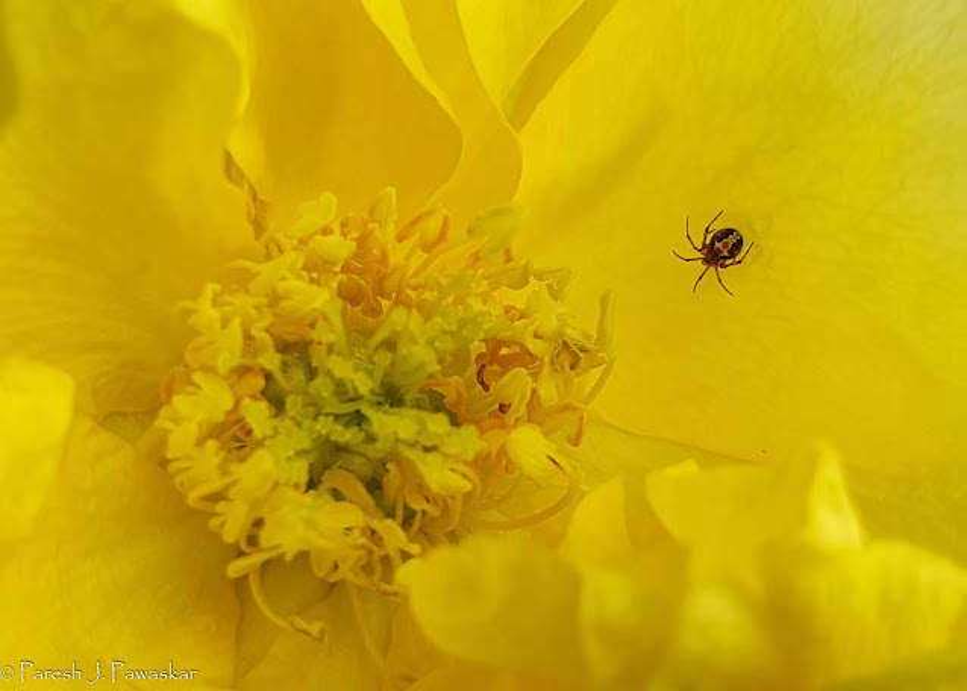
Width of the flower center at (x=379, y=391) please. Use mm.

~21 millimetres.

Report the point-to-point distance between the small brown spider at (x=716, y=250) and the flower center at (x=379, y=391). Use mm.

~19 millimetres.

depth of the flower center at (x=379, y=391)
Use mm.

~106 millimetres.

